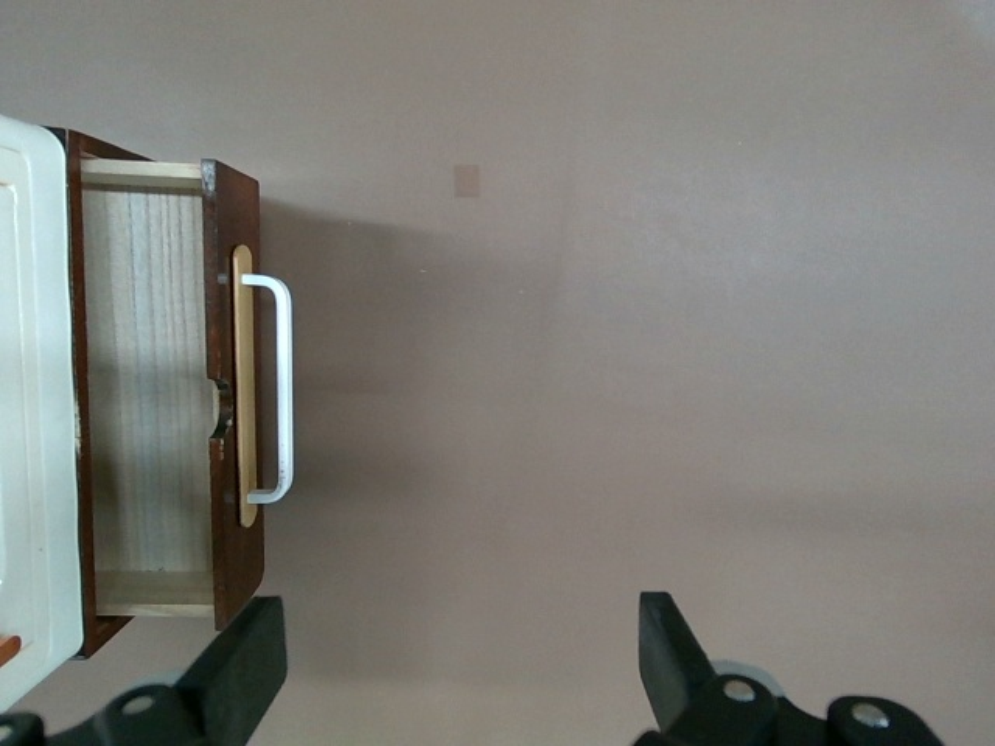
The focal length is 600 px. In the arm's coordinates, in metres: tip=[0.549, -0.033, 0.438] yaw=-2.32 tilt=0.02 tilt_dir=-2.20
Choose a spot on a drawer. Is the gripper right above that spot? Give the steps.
Drawer: at (148, 390)
Where the gripper would land: (476, 363)
Error right in the image ≈ -0.234 m
Error up in the image ≈ 0.004 m
Image right, in the arm's axes = (cos(yaw), sin(yaw)) = (cos(-2.32), sin(-2.32)) = (-0.681, -0.732)
Image up, in the arm's axes = (-sin(yaw), cos(yaw)) = (0.732, -0.681)
Move = error right × image right + error up × image up = -0.234 × (-0.681, -0.732) + 0.004 × (0.732, -0.681) = (0.162, 0.169) m
Target = tip + move = (0.549, -0.033) + (0.162, 0.169) = (0.711, 0.136) m
Distance to move = √(0.162² + 0.169²) = 0.234 m
Lined up (within 0.02 m)? 0.234 ≥ 0.02, so no
